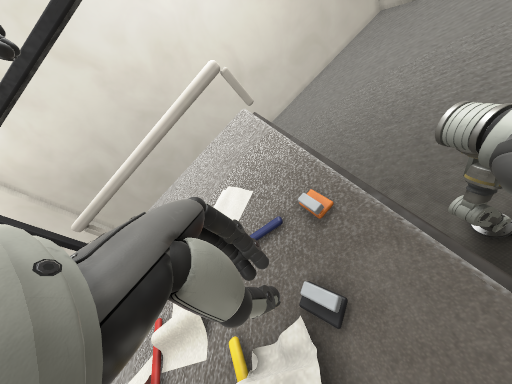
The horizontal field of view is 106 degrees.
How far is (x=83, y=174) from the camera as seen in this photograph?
1916 millimetres

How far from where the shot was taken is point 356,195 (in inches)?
9.26

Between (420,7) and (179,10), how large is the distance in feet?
6.30

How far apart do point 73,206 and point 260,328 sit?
2.65m

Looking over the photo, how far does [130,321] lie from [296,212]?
0.822ft

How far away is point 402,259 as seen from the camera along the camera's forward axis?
0.17 m

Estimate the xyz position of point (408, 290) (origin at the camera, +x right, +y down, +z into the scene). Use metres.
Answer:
(0.126, 0.081, 0.160)

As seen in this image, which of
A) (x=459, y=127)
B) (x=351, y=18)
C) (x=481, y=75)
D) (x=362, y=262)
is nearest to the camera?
(x=362, y=262)

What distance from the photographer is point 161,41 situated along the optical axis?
62.22 inches

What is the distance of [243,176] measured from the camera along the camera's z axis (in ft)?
1.44

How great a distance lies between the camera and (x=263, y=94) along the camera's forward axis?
6.646ft

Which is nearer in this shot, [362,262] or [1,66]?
[362,262]

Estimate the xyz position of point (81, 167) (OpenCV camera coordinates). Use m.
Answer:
(-1.690, -0.237, 1.879)

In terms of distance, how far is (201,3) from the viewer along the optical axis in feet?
5.03

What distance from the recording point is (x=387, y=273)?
17.5 centimetres

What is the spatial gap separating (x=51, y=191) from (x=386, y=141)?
9.474 ft

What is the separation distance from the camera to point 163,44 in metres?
1.59

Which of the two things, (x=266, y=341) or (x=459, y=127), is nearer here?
(x=266, y=341)

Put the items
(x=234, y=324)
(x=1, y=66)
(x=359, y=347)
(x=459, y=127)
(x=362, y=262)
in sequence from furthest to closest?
(x=1, y=66)
(x=459, y=127)
(x=362, y=262)
(x=359, y=347)
(x=234, y=324)

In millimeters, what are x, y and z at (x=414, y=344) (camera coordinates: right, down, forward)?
(116, 112, 142)

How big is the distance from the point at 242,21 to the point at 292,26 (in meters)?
0.47

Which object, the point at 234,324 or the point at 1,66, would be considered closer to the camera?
the point at 234,324

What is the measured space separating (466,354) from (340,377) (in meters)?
0.09
